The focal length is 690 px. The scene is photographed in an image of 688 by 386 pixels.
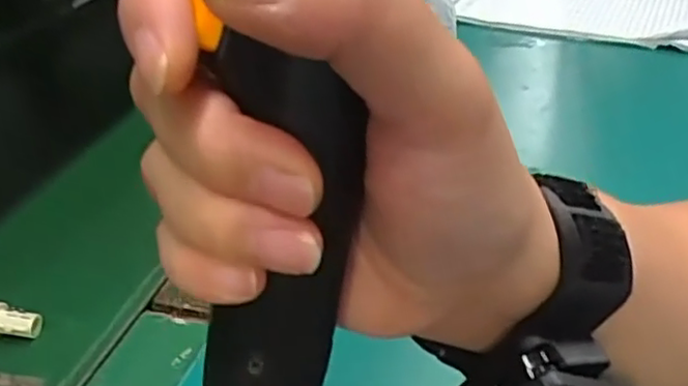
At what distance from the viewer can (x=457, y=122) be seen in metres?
0.138

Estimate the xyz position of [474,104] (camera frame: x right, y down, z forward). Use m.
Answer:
(0.026, -0.018, 0.138)

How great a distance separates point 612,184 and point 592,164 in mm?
52

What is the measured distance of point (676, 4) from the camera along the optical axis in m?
0.868

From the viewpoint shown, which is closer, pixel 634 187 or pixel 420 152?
pixel 420 152

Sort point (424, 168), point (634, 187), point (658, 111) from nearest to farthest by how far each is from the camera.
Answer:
point (424, 168) → point (658, 111) → point (634, 187)

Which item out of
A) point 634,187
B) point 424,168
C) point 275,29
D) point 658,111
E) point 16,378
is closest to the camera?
point 275,29

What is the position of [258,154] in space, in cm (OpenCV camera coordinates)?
(-1.7, -0.8, 14.0)

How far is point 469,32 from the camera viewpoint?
2.536ft

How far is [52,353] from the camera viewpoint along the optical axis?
1.313ft

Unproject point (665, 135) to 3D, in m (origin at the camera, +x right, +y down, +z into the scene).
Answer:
(0.393, -0.071, 0.841)

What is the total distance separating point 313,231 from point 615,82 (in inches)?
27.63

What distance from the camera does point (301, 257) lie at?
145 mm

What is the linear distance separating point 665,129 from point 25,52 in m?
0.773

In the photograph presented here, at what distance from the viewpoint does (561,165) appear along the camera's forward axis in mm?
849

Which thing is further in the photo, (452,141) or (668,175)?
(668,175)

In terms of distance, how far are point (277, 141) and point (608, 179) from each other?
0.820 meters

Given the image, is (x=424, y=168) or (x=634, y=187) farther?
(x=634, y=187)

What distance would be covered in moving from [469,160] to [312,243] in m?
0.037

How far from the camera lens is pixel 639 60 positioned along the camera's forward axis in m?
0.750

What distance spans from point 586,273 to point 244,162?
101mm

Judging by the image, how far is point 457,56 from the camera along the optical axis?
0.132 m

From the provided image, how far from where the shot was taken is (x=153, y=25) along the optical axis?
0.133 m
